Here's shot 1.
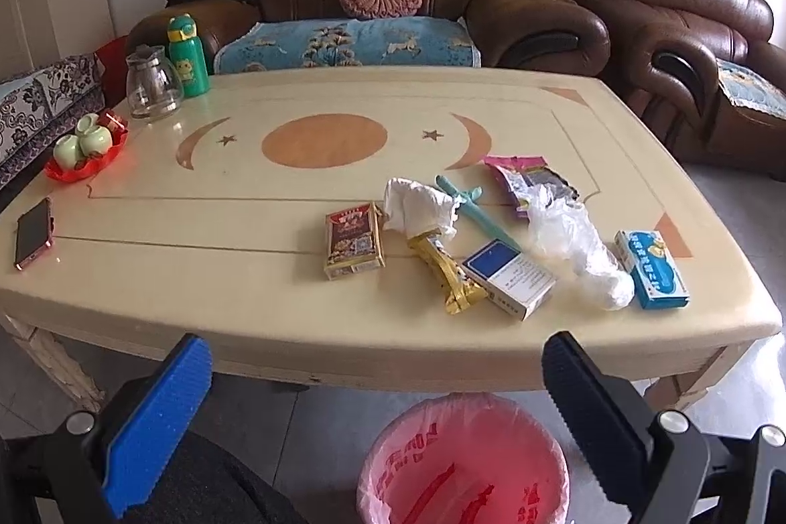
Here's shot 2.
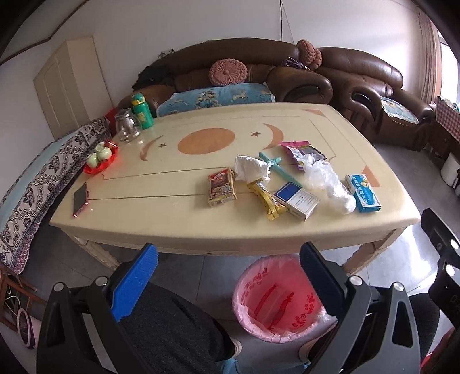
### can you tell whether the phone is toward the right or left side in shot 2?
Left.

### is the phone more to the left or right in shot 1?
Left.

